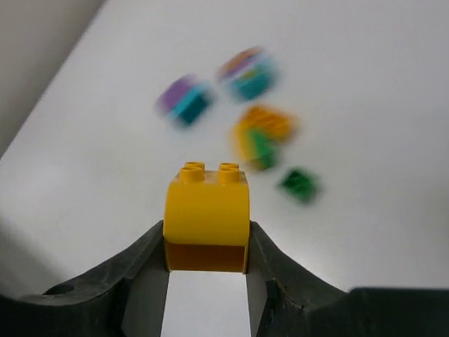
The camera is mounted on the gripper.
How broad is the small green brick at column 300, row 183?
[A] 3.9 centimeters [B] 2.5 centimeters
A
